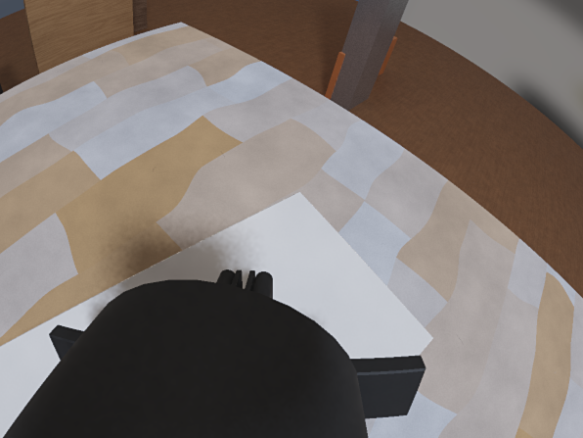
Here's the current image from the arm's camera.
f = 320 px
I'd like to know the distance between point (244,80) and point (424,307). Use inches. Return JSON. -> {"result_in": 10.2}
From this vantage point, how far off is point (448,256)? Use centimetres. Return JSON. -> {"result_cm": 21.7}
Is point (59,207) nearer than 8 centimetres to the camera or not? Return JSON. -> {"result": false}
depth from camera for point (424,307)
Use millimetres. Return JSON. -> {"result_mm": 188}
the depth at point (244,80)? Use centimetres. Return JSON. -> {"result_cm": 29.7}
